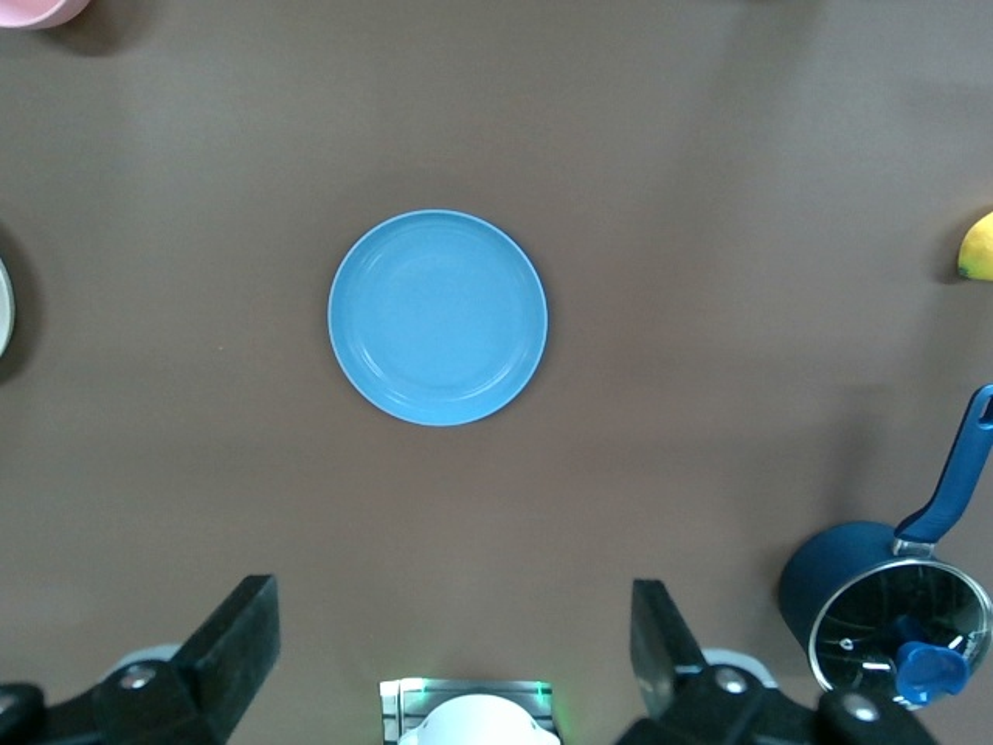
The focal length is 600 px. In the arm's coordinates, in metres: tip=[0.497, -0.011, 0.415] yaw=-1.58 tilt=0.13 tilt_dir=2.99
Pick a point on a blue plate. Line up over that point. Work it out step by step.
Blue plate: at (436, 306)
Spot straight below the gripper: (492, 329)
Error right in the image ≈ -0.051 m
Error up in the image ≈ 0.023 m
Image right, in the arm's axes = (cos(yaw), sin(yaw)) = (cos(-1.58), sin(-1.58)) = (-0.009, -1.000)
Image up, in the arm's axes = (-sin(yaw), cos(yaw)) = (1.000, -0.009)
Move = error right * image right + error up * image up = -0.051 * (-0.009, -1.000) + 0.023 * (1.000, -0.009) = (0.023, 0.051) m
Goal = tip + move = (0.497, -0.011) + (0.023, 0.051) = (0.520, 0.040) m
Length of the move = sqrt(0.023^2 + 0.051^2) = 0.056 m
Lined up before moving (within 0.02 m)? 0.056 >= 0.02, so no
